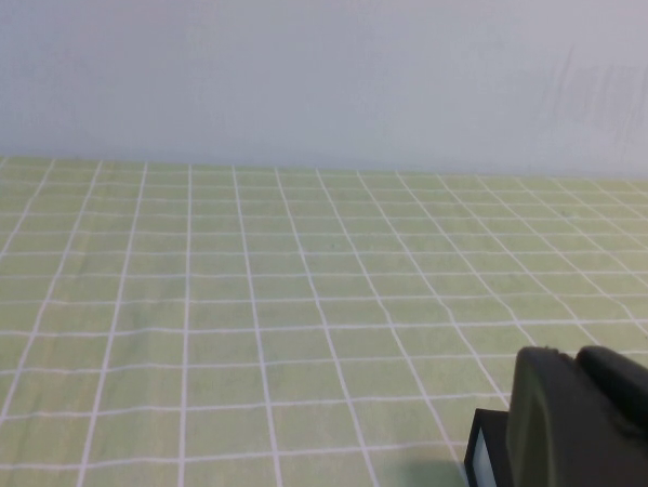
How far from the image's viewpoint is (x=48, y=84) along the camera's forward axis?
2.278 feet

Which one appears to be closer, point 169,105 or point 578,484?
point 578,484

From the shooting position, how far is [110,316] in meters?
0.470

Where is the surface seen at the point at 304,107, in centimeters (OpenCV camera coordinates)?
(-2.2, -15.5, 75.1)

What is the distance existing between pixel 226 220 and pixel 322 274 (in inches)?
5.30

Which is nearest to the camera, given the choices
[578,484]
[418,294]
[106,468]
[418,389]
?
[578,484]

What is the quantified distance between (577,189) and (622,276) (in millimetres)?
229

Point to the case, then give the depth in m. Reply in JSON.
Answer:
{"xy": [485, 460], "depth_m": 0.324}

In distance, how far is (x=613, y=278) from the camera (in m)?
0.595

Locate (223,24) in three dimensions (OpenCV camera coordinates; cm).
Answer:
(-10.5, -22.8, 69.0)

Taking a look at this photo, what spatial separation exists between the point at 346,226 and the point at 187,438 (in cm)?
32.4

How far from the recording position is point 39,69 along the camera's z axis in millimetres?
685

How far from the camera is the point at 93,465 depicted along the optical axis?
344 millimetres

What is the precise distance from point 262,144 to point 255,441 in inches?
18.06

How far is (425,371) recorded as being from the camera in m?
0.443

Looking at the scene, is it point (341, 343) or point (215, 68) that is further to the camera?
point (215, 68)

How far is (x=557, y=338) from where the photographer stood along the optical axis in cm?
49.6

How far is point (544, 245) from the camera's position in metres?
0.649
